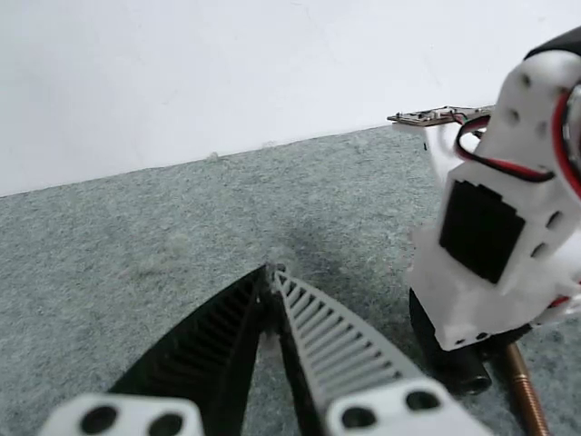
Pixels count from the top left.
Straight-line distance, pixel (400, 317) to pixel (213, 144)? [m] Answer: 0.298
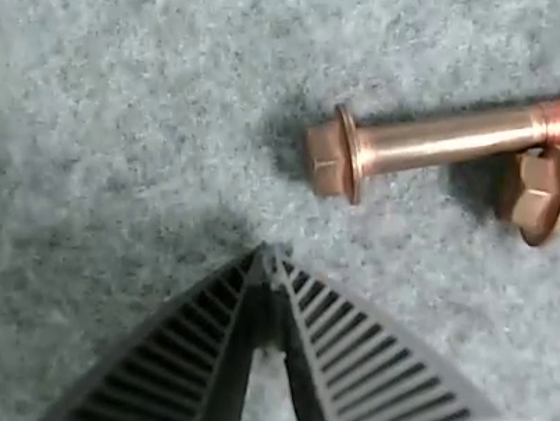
Straight-line distance, pixel (364, 49) to pixel (492, 4)? [m] Answer: 0.029
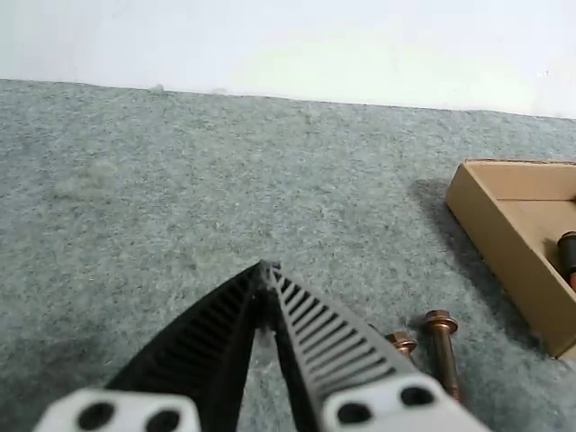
Straight-line distance, pixel (216, 227) to pixel (466, 67)? [m] Answer: 0.366
